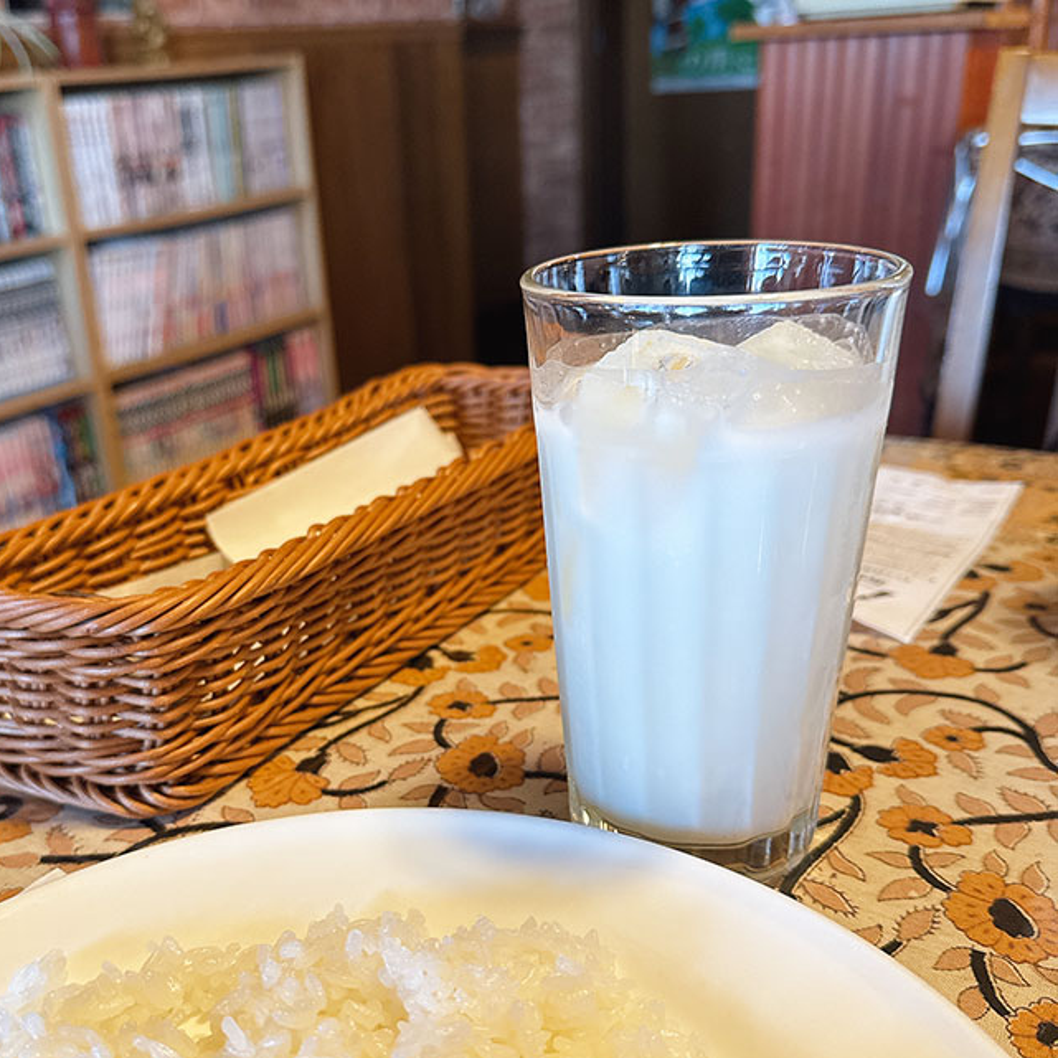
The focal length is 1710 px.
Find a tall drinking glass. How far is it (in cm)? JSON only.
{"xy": [705, 524], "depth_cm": 37.2}
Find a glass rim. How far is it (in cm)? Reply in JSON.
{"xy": [725, 297], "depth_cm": 35.8}
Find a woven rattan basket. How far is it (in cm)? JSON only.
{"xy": [243, 618], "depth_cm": 44.1}
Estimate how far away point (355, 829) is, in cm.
39.5
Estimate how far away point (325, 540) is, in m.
0.455
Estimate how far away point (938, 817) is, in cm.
42.6
